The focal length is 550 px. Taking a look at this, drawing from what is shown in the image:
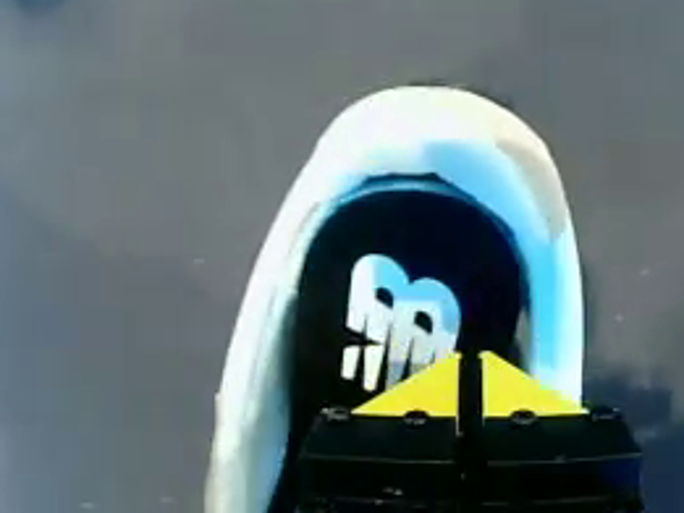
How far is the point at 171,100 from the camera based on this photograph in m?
0.240

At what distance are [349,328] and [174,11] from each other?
189 millimetres

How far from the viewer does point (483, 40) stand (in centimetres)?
21.4

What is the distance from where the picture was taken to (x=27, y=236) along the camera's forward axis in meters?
0.252

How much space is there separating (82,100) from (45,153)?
0.033m

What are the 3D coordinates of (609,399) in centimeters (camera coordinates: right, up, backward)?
(10.2, -6.1, -19.7)

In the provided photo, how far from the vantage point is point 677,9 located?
19.7cm

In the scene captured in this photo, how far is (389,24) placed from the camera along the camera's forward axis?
222mm

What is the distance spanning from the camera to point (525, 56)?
0.210m

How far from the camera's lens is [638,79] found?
0.656ft

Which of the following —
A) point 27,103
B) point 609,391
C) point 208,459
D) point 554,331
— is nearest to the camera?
point 554,331

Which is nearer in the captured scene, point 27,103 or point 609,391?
point 609,391

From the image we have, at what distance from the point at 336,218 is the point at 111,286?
0.156 metres

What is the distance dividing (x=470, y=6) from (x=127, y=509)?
0.284 m

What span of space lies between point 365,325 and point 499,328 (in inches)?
1.32

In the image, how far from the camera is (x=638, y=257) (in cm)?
19.8

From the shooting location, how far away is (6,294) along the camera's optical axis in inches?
9.99

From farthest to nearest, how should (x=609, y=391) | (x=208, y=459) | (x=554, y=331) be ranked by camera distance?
(x=208, y=459), (x=609, y=391), (x=554, y=331)

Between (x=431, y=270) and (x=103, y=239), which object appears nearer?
(x=431, y=270)

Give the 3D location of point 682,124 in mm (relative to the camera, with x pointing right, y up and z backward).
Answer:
(143, 53, -196)

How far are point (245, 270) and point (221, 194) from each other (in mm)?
34

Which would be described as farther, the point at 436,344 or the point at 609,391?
the point at 609,391

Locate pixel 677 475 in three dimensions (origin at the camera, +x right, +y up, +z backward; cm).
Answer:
(13.2, -10.0, -19.0)
